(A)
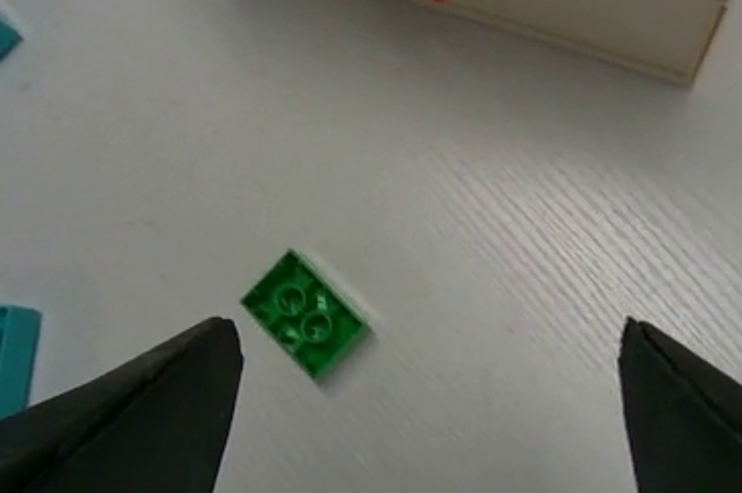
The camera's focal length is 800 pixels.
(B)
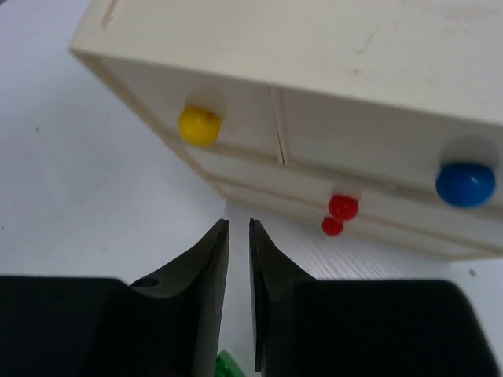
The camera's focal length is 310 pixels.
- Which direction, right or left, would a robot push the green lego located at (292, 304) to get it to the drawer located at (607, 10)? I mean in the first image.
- right
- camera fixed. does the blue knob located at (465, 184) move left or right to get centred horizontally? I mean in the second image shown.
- left
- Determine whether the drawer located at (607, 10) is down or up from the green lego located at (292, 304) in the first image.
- up
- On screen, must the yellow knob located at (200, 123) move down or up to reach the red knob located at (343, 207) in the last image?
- down
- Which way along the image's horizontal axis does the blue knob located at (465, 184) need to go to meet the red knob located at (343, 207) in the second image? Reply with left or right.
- left
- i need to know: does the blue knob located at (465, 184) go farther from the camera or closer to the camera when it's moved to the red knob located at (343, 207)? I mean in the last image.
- farther
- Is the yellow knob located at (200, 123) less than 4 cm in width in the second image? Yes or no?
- yes
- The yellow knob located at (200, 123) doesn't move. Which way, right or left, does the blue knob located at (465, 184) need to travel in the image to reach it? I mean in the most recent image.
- left
